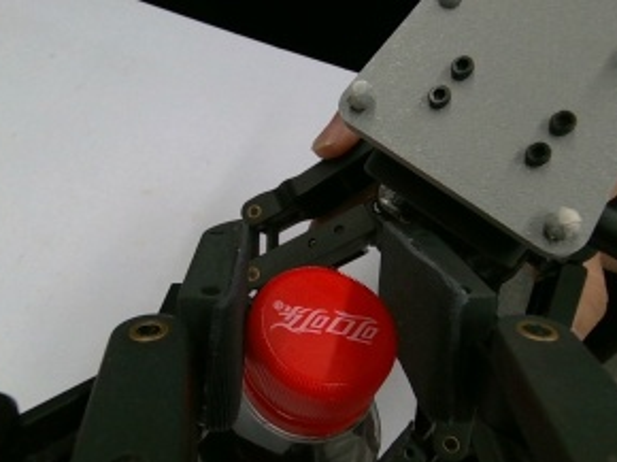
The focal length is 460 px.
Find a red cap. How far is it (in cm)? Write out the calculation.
Location: (322, 326)
Edge pixels: (276, 426), (351, 277)
Size in pixels = sqrt((351 - 276)**2 + (426 - 277)**2) = 167 px
True size ~ 3.5 cm
Distance = focal length * true size / size in pixels = 460 * 3.5 / 167 = 9.6 cm
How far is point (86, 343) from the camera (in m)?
0.276
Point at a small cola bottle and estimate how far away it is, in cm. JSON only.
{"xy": [294, 458], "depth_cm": 11.0}
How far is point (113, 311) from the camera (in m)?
0.291
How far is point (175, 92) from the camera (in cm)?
41.6
